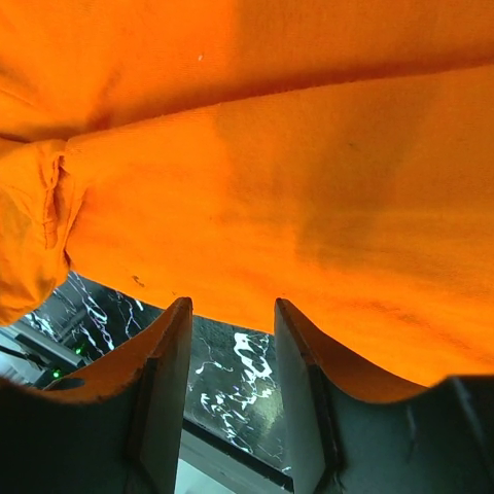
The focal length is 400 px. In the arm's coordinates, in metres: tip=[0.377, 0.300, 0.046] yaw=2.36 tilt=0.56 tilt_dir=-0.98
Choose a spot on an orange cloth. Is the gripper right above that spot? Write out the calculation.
Orange cloth: pixel (350, 160)
Where the gripper would land: (263, 263)
Gap right in the picture ≈ 0.025 m
Gap up in the picture ≈ 0.054 m
Picture right, in the arm's axes = (cos(yaw), sin(yaw)) = (cos(2.36), sin(2.36)) = (-0.710, 0.704)
Picture up, in the arm's axes = (-sin(yaw), cos(yaw)) = (-0.704, -0.710)
Move = gap right × picture right + gap up × picture up = 0.025 × (-0.710, 0.704) + 0.054 × (-0.704, -0.710) = (-0.056, -0.021) m
Target = tip + move = (0.377, 0.300) + (-0.056, -0.021) = (0.321, 0.279) m
Distance to move = √((-0.056)² + (-0.021)²) = 0.060 m
Lined up (within 0.02 m)? 0.060 ≥ 0.02, so no
